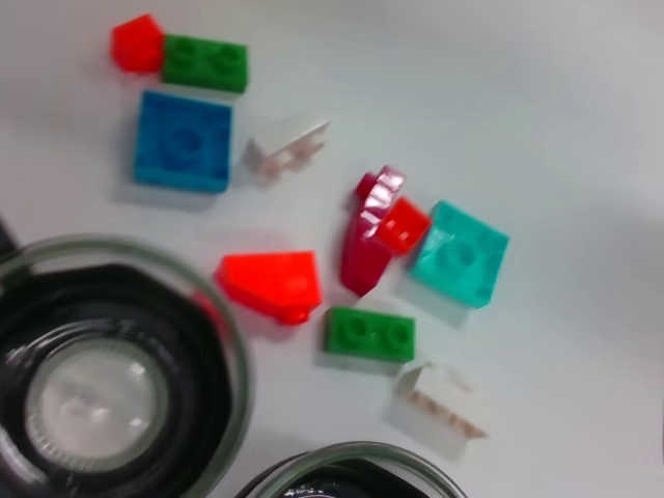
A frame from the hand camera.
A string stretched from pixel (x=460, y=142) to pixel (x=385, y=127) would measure 3.5 cm.
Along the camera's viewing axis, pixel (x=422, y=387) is 21.5 cm out.
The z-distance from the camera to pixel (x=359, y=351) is 21.7 cm.
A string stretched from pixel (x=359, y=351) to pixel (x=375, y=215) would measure 5.1 cm.
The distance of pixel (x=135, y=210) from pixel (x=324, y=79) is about 9.7 cm.
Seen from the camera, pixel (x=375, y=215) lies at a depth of 23.4 cm.
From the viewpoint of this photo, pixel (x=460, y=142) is 27.3 cm away.
